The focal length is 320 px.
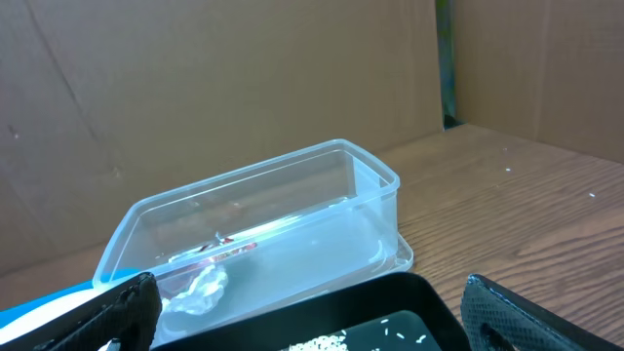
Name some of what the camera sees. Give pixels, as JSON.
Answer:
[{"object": "clear bin", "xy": [292, 210]}]

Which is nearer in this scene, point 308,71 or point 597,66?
point 597,66

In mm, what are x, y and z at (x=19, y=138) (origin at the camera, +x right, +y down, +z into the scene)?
(-455, -55, 492)

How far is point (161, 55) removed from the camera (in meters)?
0.510

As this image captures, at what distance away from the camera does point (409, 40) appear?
2.056 feet

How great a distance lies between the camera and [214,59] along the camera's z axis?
1.758 ft

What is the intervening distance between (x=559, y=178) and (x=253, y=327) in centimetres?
45.5

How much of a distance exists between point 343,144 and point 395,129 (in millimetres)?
264

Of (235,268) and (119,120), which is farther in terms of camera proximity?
(119,120)

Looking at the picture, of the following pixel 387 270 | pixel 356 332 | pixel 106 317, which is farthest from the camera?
pixel 387 270

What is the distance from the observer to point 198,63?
531 millimetres

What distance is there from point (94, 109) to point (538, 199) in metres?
0.674

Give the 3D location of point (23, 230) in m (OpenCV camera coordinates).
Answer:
(-0.491, 0.097, 0.539)

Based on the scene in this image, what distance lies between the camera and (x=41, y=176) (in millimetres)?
519

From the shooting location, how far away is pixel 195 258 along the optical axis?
286 mm

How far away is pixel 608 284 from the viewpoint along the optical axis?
0.285 meters

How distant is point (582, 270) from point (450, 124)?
481 millimetres

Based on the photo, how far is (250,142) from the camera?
0.603 meters
